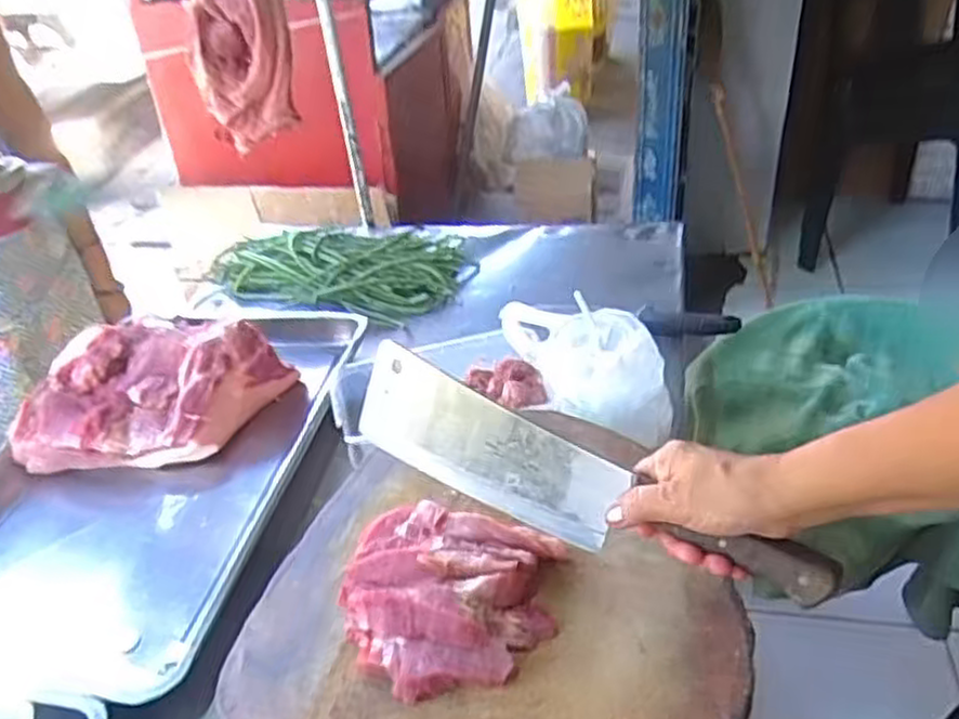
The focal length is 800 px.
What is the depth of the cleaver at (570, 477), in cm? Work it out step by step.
Edges: (369, 379), (819, 604)
True size ≈ 37.0 cm
Size in the image = sqrt((819 - 369)^2 + (604 - 379)^2) = 503 px
Distance = focal length * true size / size in the image = 800 * 37.0 / 503 = 58.8 cm
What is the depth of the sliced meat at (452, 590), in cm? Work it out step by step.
Edges: (344, 618), (555, 620)
True size ≈ 16.7 cm
Size in the image = sqrt((555 - 344)^2 + (620 - 618)^2) = 211 px
Distance = focal length * true size / size in the image = 800 * 16.7 / 211 = 63.3 cm
